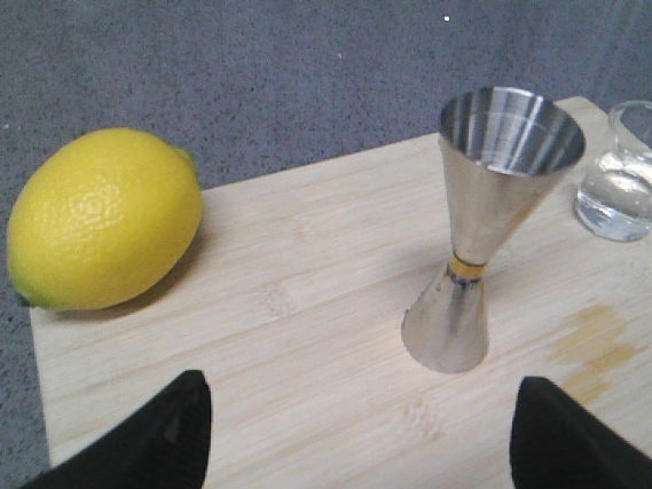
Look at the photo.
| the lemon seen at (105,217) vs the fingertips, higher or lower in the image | higher |
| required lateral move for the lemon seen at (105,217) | left |
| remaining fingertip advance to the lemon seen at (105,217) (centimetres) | 11.8 |
